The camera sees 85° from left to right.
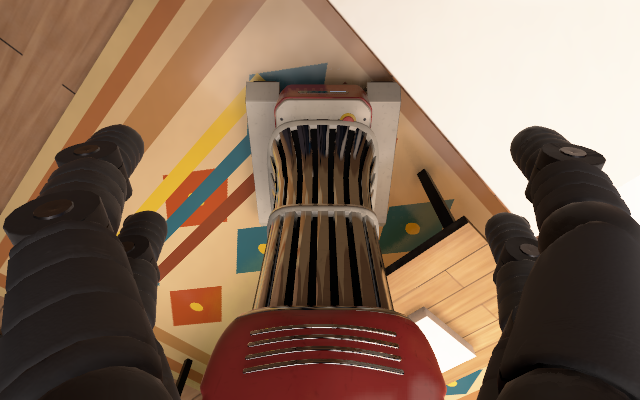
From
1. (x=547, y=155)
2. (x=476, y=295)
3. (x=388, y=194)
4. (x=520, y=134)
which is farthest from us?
(x=388, y=194)

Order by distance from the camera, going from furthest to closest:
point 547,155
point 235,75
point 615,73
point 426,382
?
point 235,75 → point 426,382 → point 615,73 → point 547,155

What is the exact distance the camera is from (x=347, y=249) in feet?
2.18

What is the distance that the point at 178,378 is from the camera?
1.87 m

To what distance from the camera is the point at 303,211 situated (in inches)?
30.50

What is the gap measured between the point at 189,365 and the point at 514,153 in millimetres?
2191

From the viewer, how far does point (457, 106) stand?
302mm

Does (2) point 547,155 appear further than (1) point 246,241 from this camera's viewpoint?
No

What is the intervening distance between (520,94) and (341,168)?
63.0 cm

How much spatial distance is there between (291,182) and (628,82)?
679 millimetres

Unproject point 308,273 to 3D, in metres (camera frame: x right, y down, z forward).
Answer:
(-0.020, 0.129, 0.608)

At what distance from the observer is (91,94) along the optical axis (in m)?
1.18

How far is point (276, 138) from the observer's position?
3.299 ft

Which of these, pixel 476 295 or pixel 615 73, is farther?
pixel 476 295

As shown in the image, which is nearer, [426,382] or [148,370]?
[148,370]

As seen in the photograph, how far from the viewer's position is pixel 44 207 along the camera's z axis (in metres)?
0.07

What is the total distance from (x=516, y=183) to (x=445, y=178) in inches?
41.00

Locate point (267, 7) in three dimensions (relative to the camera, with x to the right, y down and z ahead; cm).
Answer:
(-15.7, -57.5, 103.8)

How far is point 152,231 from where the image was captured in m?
0.13

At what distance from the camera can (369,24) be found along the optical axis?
0.881 ft

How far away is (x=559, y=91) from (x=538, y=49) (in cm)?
4.4

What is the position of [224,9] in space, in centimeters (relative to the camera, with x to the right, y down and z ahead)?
(-28.6, -57.1, 104.1)

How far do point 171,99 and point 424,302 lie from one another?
3.505 feet
